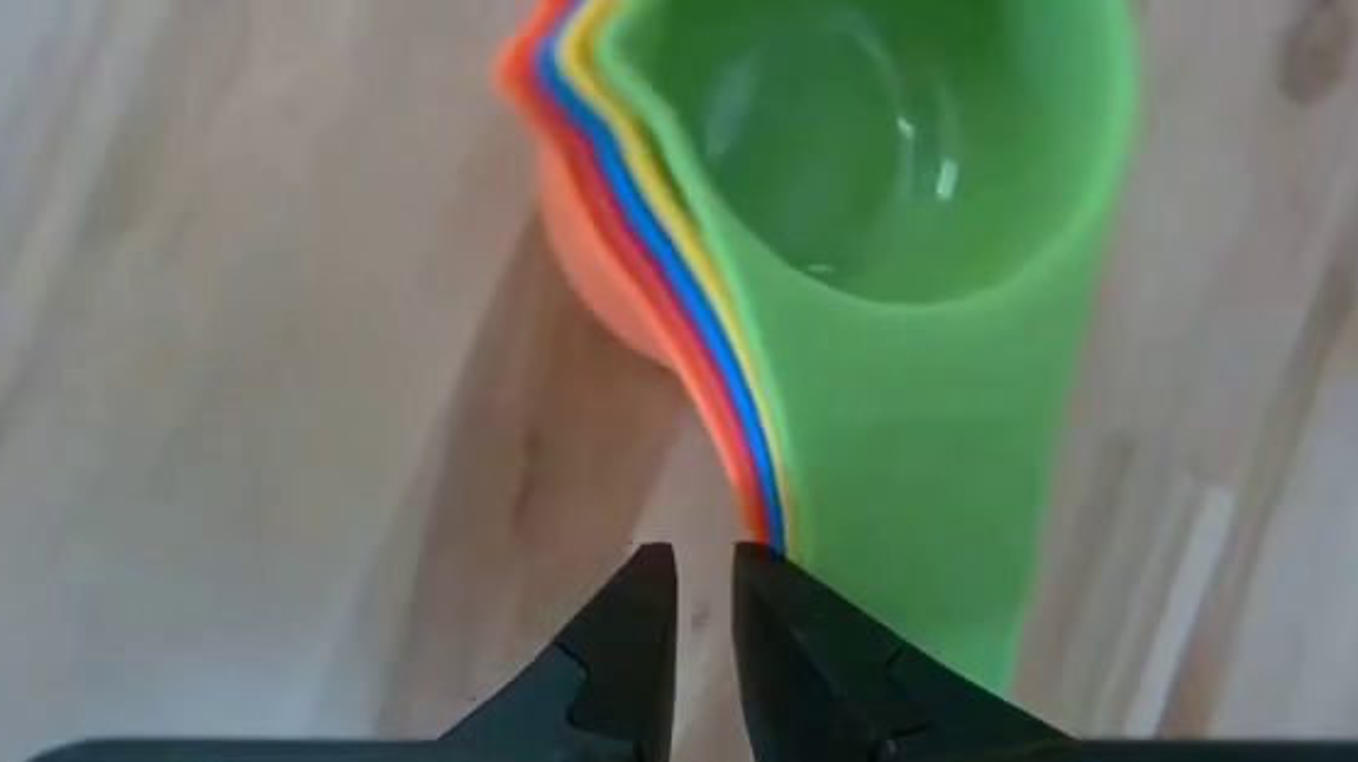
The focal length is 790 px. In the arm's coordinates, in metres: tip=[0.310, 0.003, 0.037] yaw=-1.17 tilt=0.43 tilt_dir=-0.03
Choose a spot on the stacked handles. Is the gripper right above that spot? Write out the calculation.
Stacked handles: at (760, 497)
Where the gripper would land: (644, 549)
Error right in the image ≈ 0.004 m
Error up in the image ≈ 0.012 m
Image right, in the arm's axes = (cos(yaw), sin(yaw)) = (cos(-1.17), sin(-1.17)) = (0.390, -0.921)
Image up, in the arm's axes = (-sin(yaw), cos(yaw)) = (0.921, 0.390)
Move = error right × image right + error up × image up = 0.004 × (0.390, -0.921) + 0.012 × (0.921, 0.390) = (0.013, 0.001) m
Goal = tip + move = (0.310, 0.003) + (0.013, 0.001) = (0.323, 0.004) m
Length of the move = √(0.013² + 0.001²) = 0.013 m
Lined up (within 0.02 m)? 0.013 < 0.02, so yes
